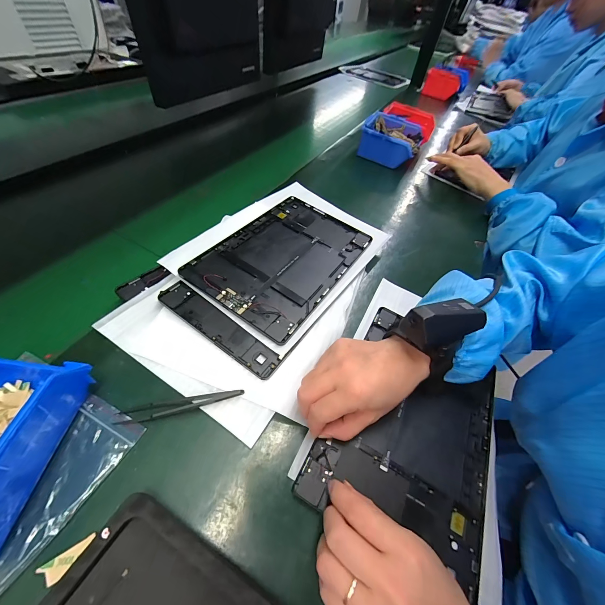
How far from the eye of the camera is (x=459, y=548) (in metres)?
0.225

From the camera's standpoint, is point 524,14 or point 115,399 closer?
point 115,399

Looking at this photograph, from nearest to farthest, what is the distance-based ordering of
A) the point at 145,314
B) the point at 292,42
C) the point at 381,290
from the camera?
1. the point at 145,314
2. the point at 381,290
3. the point at 292,42

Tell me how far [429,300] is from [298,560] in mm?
279

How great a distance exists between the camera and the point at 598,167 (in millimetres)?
449

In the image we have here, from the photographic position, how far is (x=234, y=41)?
2.127 feet

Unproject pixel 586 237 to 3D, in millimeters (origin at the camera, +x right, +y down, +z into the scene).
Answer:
(430, -98, 410)

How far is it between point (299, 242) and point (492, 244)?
0.388 meters

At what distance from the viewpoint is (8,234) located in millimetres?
435

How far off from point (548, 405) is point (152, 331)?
0.386m

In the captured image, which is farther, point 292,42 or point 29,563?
point 292,42

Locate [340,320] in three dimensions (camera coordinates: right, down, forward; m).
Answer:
(0.048, 0.023, 0.338)

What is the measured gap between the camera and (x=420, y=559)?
172 mm

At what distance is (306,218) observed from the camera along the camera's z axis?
44.6 cm

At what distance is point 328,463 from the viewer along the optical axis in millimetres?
248

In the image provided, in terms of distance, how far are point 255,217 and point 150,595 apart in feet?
1.341

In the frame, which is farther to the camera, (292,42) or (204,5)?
(292,42)

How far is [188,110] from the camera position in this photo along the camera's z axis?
0.641 metres

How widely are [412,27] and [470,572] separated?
231.4 cm

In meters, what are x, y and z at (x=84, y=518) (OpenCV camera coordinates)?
(-0.164, 0.162, 0.203)

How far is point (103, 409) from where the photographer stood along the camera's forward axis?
25.0cm

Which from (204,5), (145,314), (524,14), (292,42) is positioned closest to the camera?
(145,314)

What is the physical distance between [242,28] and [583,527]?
100.6cm
